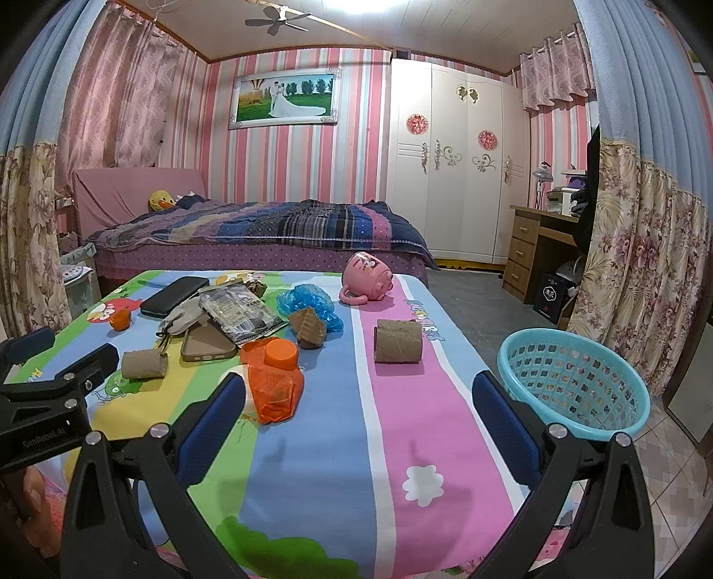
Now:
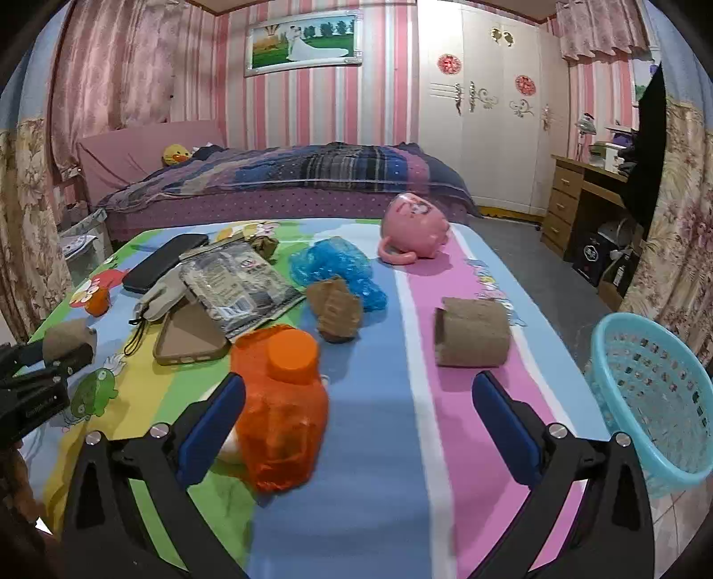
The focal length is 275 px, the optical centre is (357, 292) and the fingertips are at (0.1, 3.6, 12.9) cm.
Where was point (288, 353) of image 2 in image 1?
[278, 351]
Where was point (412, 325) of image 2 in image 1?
[360, 341]
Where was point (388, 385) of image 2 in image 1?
[342, 373]
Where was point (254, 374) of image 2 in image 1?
[256, 364]
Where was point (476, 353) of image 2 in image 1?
[399, 352]
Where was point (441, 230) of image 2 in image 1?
[386, 279]
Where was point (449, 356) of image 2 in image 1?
[381, 355]
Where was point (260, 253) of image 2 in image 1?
[254, 293]
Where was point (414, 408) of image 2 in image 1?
[358, 385]
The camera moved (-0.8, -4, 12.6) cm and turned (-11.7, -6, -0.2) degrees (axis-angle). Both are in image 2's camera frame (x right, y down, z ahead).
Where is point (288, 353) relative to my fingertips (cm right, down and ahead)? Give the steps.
In image 1: (278, 351)
Lens distortion: small
With the camera's turn undone = (278, 351) rotated by (11.7, 6, 0.2) degrees = (310, 293)
Parallax in y = 293 - 353 = -60 px
Pixels from centre = 293 - 292 = 1 px
Depth = (focal length × move down - pixels from centre × move ahead) / parallax = (275 × (-4) - 1 × 12.6) / (-60) = (-1100 - 12.6) / (-60) = -1112.6 / (-60) = 18.5 cm
Right of the camera ≈ -4.9 cm
Down from the camera ≈ 4.3 cm
From the fingertips = (right, down, depth) - fingertips = (-4.9, 4.3, 18.5) - (0.1, 3.6, 12.9) = (-5.0, 0.7, 5.6) cm
Between the fingers? no
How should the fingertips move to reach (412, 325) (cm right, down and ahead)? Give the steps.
In image 1: (360, 341)
Lens distortion: small
With the camera's turn undone = (360, 341) rotated by (11.7, 6, 0.2) degrees = (389, 284)
Parallax in y = 284 - 325 = -41 px
Pixels from centre = 284 - 292 = -8 px
Depth = (focal length × move down - pixels from centre × move ahead) / parallax = (275 × (-4) - (-8) × 12.6) / (-41) = (-1100 - (-100.8)) / (-41) = -999.2 / (-41) = 24.4 cm
Right of the camera = (x - centre x) × depth / focal length = (412 - 357) × 24.4 / 275 = 4.9 cm
Down from the camera = (y - centre y) × depth / focal length = (325 - 292) × 24.4 / 275 = 2.9 cm
From the fingertips = (right, down, depth) - fingertips = (4.9, 2.9, 24.4) - (0.1, 3.6, 12.9) = (4.8, -0.7, 11.5) cm
Between the fingers? no
